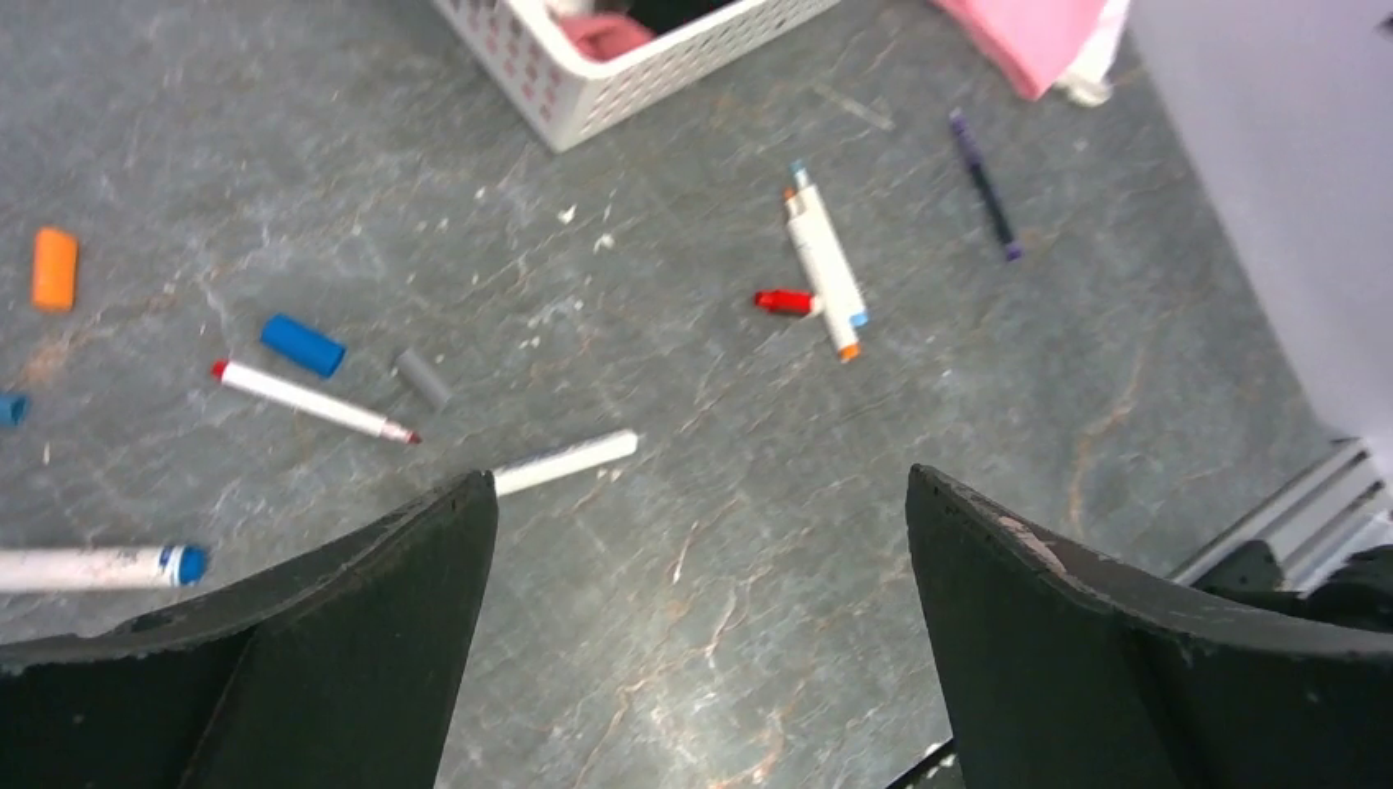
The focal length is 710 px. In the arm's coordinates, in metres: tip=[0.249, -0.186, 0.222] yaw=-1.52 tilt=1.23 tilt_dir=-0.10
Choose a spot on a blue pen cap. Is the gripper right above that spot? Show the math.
Blue pen cap: pixel (288, 336)
Spot straight below the gripper: (533, 564)
Gap right in the image ≈ -0.115 m
Gap up in the image ≈ 0.091 m
Image right, in the arm's axes = (cos(yaw), sin(yaw)) = (cos(-1.52), sin(-1.52)) = (0.051, -0.999)
Image up, in the arm's axes = (-sin(yaw), cos(yaw)) = (0.999, 0.051)
Move = gap right × image right + gap up × image up = -0.115 × (0.051, -0.999) + 0.091 × (0.999, 0.051) = (0.085, 0.120) m
Target = tip + move = (0.249, -0.186) + (0.085, 0.120) = (0.334, -0.066) m
Length of the move = √(0.085² + 0.120²) = 0.147 m
Lined up (within 0.02 m)? 0.147 ≥ 0.02, so no
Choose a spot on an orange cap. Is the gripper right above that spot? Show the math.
Orange cap: pixel (55, 245)
Spot straight below the gripper: (533, 564)
Gap right in the image ≈ -0.201 m
Gap up in the image ≈ 0.118 m
Image right, in the arm's axes = (cos(yaw), sin(yaw)) = (cos(-1.52), sin(-1.52)) = (0.051, -0.999)
Image up, in the arm's axes = (-sin(yaw), cos(yaw)) = (0.999, 0.051)
Move = gap right × image right + gap up × image up = -0.201 × (0.051, -0.999) + 0.118 × (0.999, 0.051) = (0.108, 0.207) m
Target = tip + move = (0.249, -0.186) + (0.108, 0.207) = (0.357, 0.021) m
Length of the move = √(0.108² + 0.207²) = 0.233 m
Lined up (within 0.02 m)? 0.233 ≥ 0.02, so no
